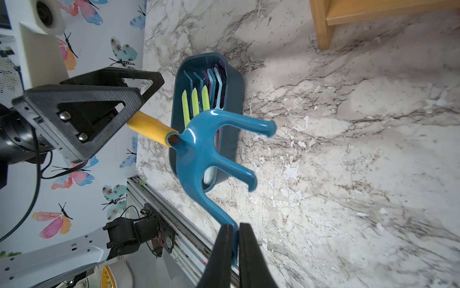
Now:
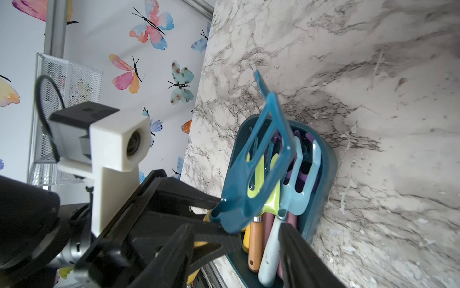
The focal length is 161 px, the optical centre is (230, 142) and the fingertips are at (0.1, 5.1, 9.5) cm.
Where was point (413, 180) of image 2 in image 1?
[279, 77]
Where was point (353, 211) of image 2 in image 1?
[256, 112]
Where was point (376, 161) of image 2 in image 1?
[263, 74]
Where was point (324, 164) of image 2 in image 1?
[228, 78]
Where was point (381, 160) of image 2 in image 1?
[265, 72]
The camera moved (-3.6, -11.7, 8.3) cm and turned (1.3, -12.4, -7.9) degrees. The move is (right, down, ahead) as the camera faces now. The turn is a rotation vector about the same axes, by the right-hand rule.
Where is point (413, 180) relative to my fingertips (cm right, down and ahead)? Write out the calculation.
In image 1: (279, 77)
Lens distortion: small, but non-square pixels can throw off triangulation
Depth by eye ≈ 16.7 cm
Right of the camera ≈ 19.0 cm
Down from the camera ≈ 3.6 cm
From the fingertips = (right, down, depth) − fingertips = (19.0, 3.6, 16.7) − (0.1, 5.1, 9.5) = (18.9, -1.5, 7.2) cm
Between the fingers? no
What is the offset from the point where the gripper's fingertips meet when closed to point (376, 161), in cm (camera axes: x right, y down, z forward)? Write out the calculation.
In image 1: (263, 74)
Lens distortion: small, but non-square pixels can throw off triangulation
Depth by eye ≈ 19.1 cm
Right of the camera ≈ 17.3 cm
Down from the camera ≈ 2.0 cm
From the fingertips = (right, down, depth) − fingertips = (17.3, 2.0, 19.1) − (0.1, 5.1, 9.5) = (17.2, -3.1, 9.6) cm
Between the fingers? no
